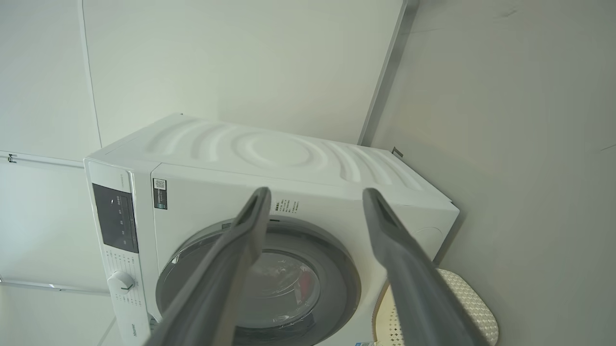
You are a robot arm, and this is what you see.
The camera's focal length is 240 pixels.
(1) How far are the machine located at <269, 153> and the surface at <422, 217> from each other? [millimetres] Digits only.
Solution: 427
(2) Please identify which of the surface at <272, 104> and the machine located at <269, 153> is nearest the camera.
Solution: machine located at <269, 153>
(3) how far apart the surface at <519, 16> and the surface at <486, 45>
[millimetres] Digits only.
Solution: 88
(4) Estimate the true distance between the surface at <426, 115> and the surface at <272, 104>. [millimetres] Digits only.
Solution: 604
